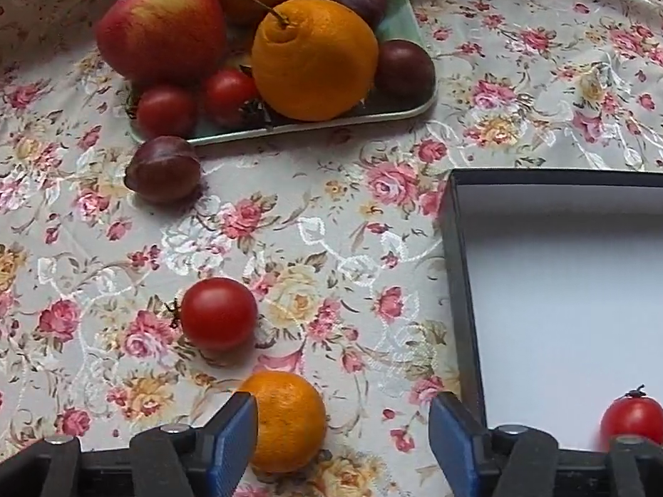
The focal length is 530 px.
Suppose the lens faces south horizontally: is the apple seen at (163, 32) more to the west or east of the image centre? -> East
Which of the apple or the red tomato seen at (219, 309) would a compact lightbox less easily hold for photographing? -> The apple
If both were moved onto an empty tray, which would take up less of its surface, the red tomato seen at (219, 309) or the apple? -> The red tomato
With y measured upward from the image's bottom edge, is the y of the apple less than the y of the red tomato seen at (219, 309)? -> No
